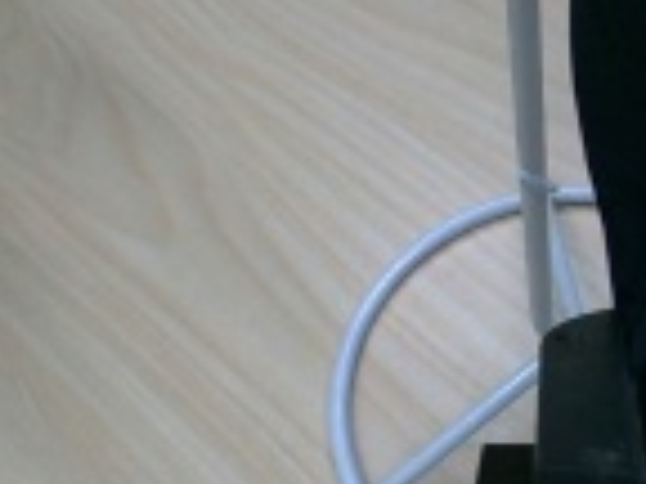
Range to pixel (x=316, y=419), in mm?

approx. 274mm

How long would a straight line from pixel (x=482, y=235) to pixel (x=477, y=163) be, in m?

approx. 0.028m

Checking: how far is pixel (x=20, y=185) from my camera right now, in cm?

approx. 34.7cm

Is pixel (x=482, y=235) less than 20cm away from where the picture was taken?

no

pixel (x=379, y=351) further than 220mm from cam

yes

